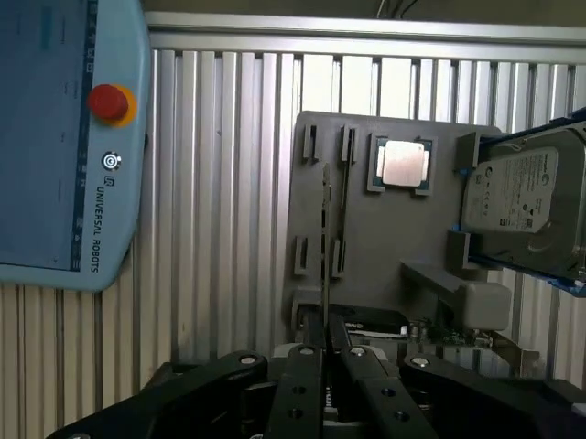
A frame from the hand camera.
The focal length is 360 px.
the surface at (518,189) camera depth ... 27.3 cm
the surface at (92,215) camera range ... 32.7 cm
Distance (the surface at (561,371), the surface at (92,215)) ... 50.1 cm
